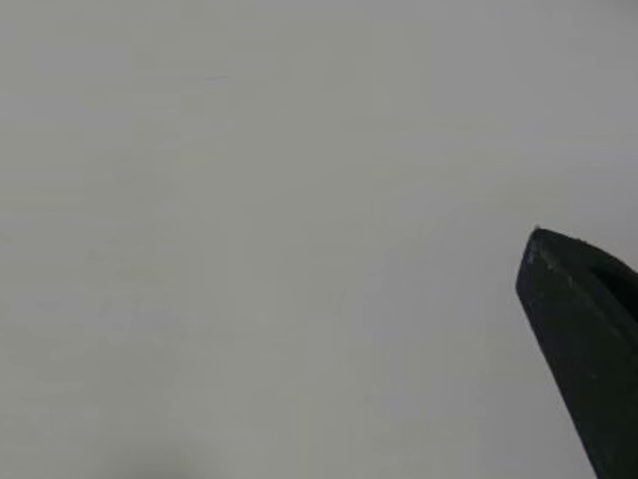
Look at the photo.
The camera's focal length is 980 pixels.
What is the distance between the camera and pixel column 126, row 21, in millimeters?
approximately 320 mm

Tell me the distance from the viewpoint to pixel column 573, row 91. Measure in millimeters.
approximately 318 mm

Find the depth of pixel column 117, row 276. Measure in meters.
approximately 0.233 m

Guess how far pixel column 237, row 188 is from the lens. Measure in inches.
approximately 10.4 in

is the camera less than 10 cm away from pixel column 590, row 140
nope

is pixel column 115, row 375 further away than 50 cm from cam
nope

